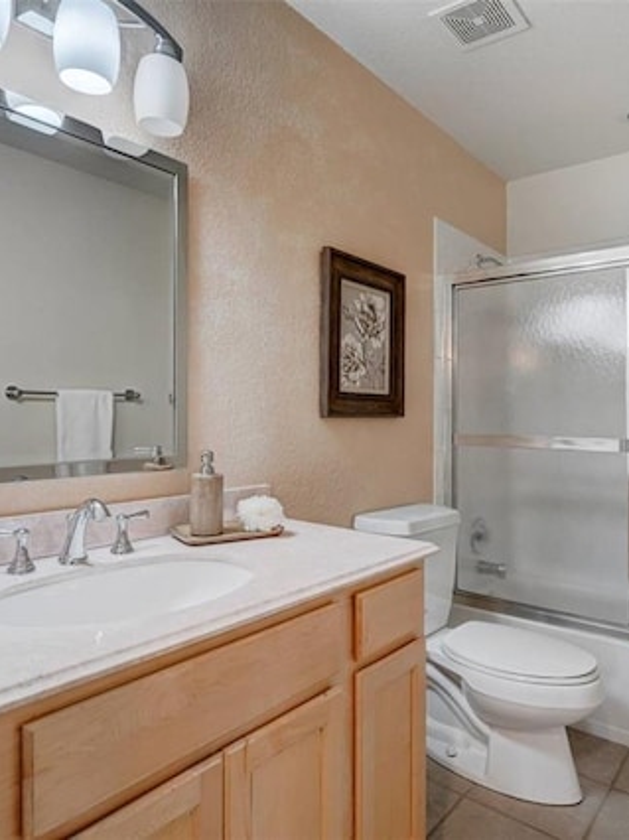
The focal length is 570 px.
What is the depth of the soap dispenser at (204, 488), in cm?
133.5
